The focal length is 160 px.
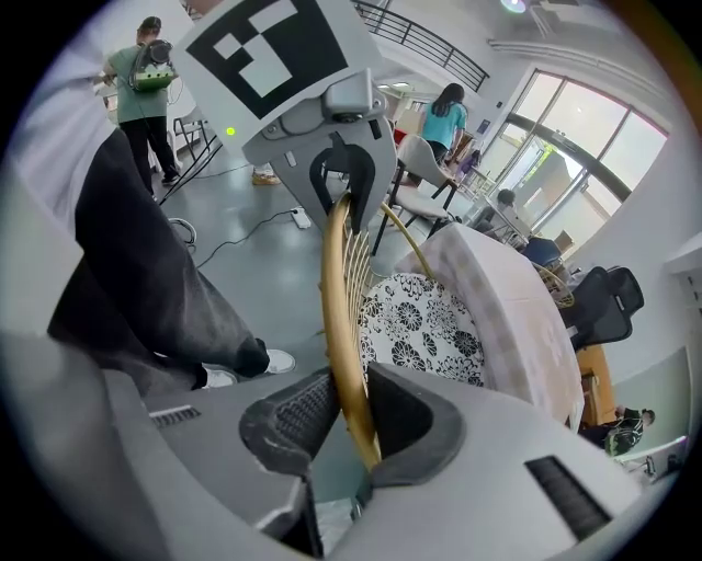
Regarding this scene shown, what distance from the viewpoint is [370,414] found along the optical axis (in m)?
0.09

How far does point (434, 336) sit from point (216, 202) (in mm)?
1620

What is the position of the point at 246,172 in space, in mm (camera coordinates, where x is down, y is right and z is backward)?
(-1094, -1082, -1314)

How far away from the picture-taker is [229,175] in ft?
4.00

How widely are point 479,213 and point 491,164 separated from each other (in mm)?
2330

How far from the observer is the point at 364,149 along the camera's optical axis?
0.342 feet

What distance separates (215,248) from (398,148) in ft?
4.29

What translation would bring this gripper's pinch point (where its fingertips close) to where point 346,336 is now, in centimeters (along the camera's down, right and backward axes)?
(-1.9, 0.2, 0.9)

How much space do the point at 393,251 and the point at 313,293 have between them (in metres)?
0.75

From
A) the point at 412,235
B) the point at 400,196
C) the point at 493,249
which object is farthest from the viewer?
the point at 412,235

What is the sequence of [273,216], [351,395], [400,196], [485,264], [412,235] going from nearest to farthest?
[351,395] → [485,264] → [400,196] → [273,216] → [412,235]

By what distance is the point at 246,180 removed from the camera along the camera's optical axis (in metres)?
1.25

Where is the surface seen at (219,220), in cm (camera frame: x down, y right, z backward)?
(-42.4, -93.7, -93.4)

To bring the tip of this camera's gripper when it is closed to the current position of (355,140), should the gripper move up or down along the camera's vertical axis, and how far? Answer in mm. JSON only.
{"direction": "up", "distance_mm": 154}

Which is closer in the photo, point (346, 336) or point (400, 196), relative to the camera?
point (346, 336)

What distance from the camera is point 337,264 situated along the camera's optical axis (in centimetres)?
11.3

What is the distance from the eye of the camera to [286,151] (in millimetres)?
94

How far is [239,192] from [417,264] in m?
1.50

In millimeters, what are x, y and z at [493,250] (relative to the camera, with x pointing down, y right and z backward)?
(-97, 436, -426)

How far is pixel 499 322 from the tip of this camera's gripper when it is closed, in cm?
34.5

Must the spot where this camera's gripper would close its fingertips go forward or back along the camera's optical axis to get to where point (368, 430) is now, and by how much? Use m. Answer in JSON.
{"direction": "back", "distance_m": 0.024}

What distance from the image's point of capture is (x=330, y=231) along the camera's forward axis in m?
0.13

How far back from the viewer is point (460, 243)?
391 millimetres

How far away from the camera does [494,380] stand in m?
0.25

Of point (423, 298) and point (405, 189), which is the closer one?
point (423, 298)

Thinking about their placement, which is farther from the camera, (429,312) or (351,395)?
(429,312)

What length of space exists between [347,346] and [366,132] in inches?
5.76
